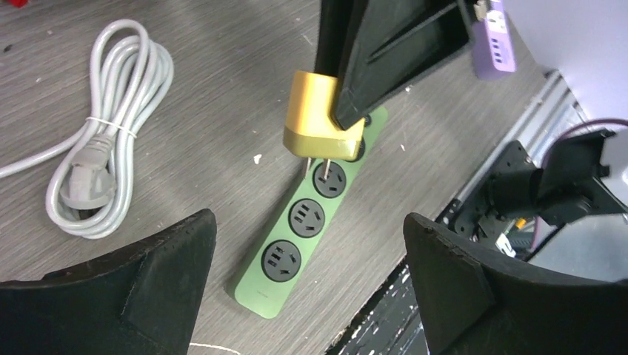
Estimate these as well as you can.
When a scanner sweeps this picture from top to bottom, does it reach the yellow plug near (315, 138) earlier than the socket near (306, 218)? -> Yes.
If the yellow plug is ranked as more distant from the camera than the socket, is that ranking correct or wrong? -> Wrong.
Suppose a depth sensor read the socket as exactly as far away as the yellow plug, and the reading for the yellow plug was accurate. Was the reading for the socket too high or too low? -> Too low.
